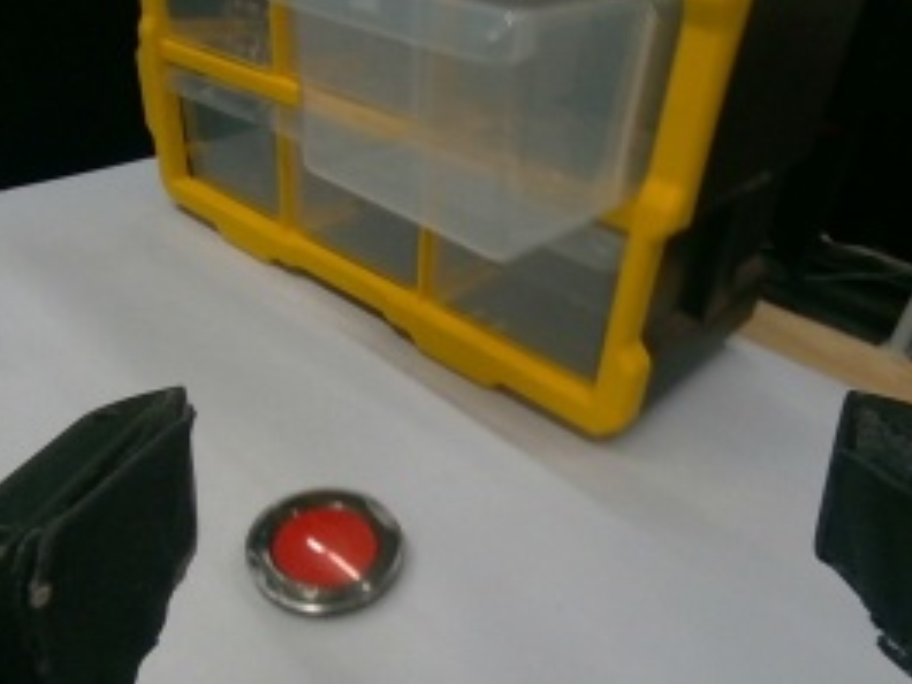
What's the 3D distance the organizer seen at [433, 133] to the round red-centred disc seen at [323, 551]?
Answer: ~160 millimetres
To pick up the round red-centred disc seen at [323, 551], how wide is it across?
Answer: ~41 millimetres
